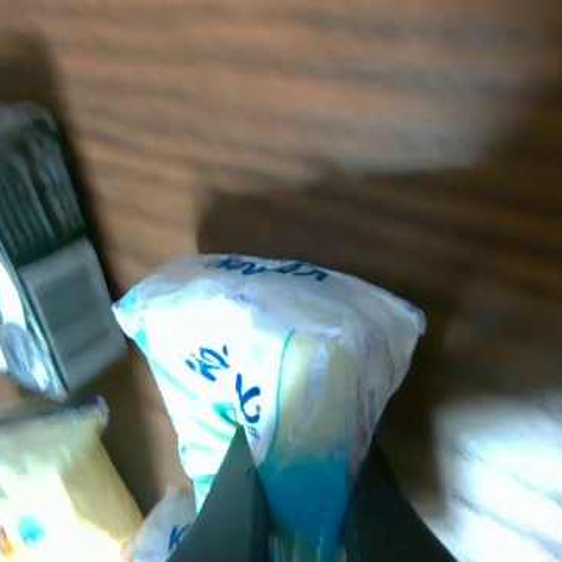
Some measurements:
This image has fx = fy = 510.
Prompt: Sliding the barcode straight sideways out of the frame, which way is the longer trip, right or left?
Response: right

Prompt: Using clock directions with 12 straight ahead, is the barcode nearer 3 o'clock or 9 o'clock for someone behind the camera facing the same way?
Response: 9 o'clock

